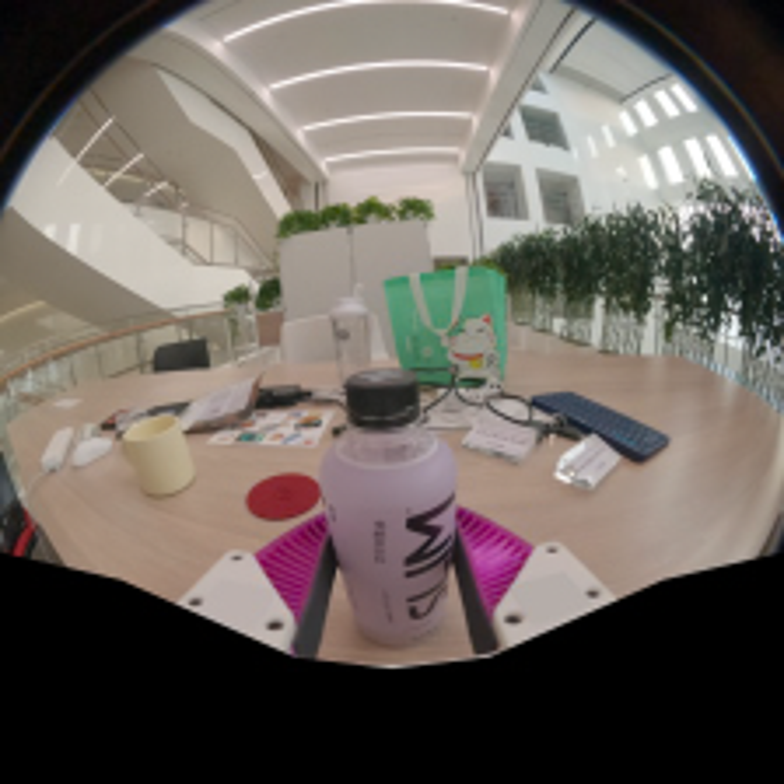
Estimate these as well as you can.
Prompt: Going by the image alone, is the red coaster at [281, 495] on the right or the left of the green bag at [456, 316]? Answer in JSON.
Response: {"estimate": "left"}

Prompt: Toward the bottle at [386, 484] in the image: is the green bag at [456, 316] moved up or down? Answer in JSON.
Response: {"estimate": "down"}

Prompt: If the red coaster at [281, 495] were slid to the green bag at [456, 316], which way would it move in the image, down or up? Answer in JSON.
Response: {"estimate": "up"}

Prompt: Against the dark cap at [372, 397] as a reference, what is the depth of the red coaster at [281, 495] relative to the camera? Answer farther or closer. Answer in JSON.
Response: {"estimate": "farther"}

